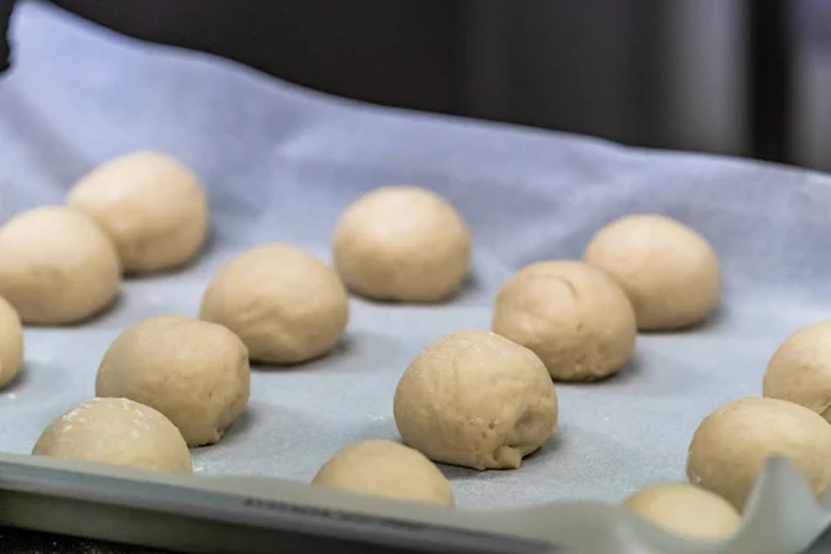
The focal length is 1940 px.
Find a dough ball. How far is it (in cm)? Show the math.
Position in the image: (475, 402)
Endpoints: (395, 398), (556, 405)
Span in pixels = √((556 - 395)² + (405 - 398)²) = 161 px
Actual span ≈ 5.8 cm
Distance = focal length · actual span / span in pixels = 1940 · 5.8 / 161 = 69.9 cm
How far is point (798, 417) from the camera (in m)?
0.659
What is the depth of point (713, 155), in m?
0.867
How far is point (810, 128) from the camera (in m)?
0.829
